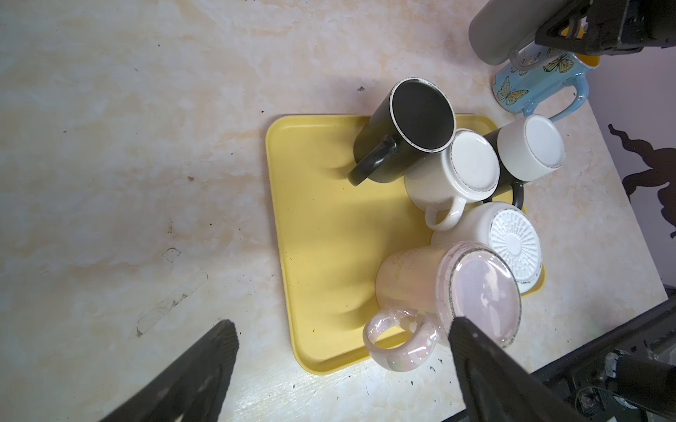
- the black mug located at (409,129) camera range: 23.0cm
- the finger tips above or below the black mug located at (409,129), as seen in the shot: below
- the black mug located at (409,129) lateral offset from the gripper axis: right 6.9cm
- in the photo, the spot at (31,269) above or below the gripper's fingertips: above
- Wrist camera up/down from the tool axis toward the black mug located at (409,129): up
